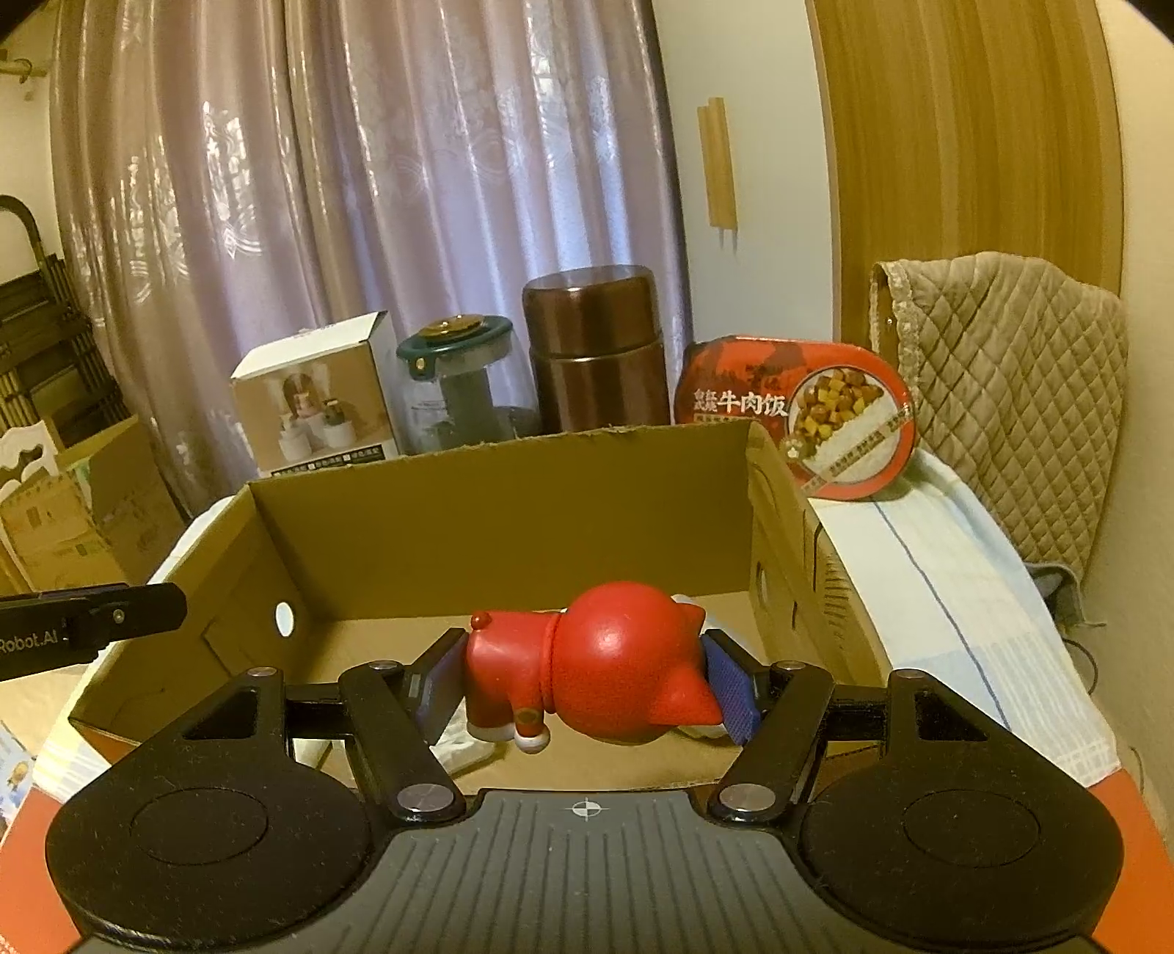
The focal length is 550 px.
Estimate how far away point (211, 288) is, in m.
1.17
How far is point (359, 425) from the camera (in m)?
0.42
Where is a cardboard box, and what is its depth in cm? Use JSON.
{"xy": [312, 395], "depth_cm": 40.0}
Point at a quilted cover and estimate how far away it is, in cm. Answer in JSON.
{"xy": [1012, 352], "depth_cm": 42.9}
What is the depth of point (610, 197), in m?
1.15
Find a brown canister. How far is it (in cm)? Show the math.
Position in the image: (596, 346)
Endpoints: (531, 359), (662, 341)
Size in the image = sqrt((662 - 531)**2 + (359 - 341)**2) = 132 px
Physical size ~ 10.7 cm
Distance from the camera = focal length * physical size / size in the image = 550 * 10.7 / 132 = 44.6 cm
